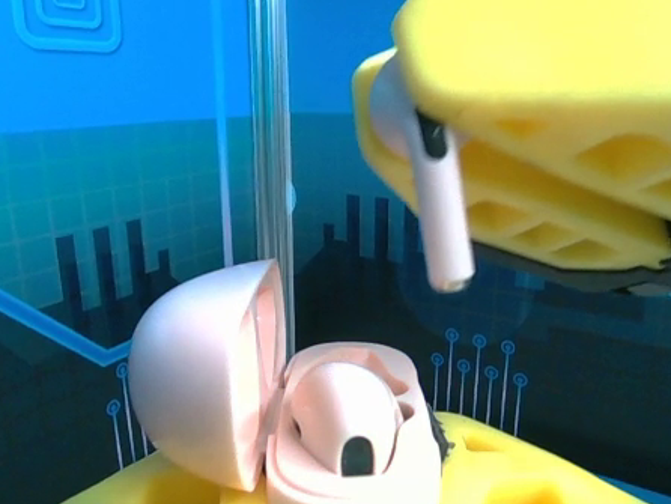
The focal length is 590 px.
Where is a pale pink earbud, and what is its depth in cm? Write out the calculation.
Pixel: (438, 200)
Opposite edges: (389, 62), (468, 280)
Apparent size = √((468 − 389)² + (280 − 62)²) = 232 px
True size ≈ 2.9 cm
Distance = focal length × true size / apparent size = 590 × 2.9 / 232 = 7.4 cm
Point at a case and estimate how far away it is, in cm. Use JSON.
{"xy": [346, 479], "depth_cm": 6.6}
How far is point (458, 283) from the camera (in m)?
0.073
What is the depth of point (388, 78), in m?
0.075
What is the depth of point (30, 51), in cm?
53.9
